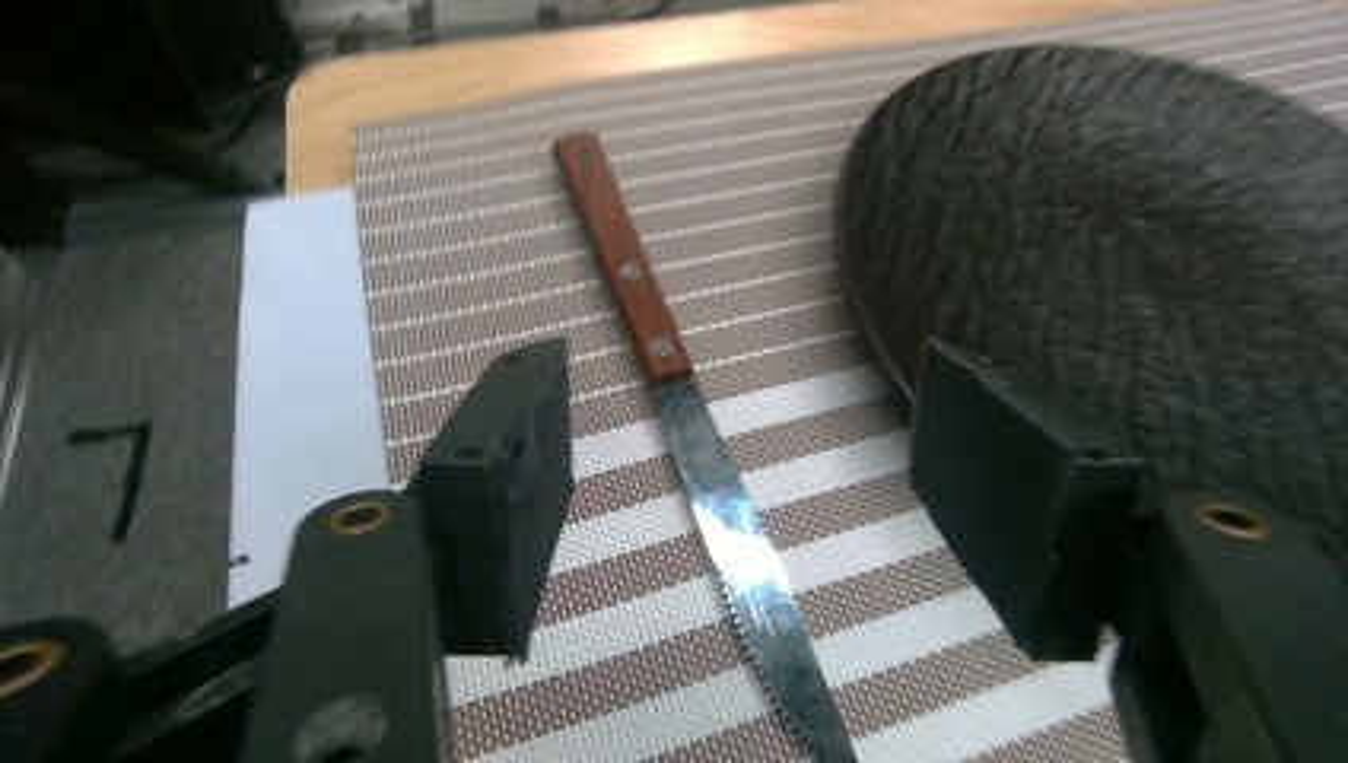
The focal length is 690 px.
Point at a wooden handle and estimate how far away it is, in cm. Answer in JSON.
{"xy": [596, 198], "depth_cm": 21.8}
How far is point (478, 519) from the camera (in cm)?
7.5
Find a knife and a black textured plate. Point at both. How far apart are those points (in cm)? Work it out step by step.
Knife: at (745, 561), depth: about 17.3 cm
Black textured plate: at (1092, 198), depth: about 23.2 cm
Gap across the image: about 16.4 cm
Depth gap = 23.2 - 17.3 = 5.9 cm
Straight-line distance = sqrt(gap across the image^2 + depth gap^2) = sqrt(16.4^2 + 5.9^2) = 17.4 cm
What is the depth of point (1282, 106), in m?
0.243
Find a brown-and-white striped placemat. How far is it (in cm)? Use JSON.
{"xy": [634, 688], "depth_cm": 15.7}
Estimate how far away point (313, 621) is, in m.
0.056
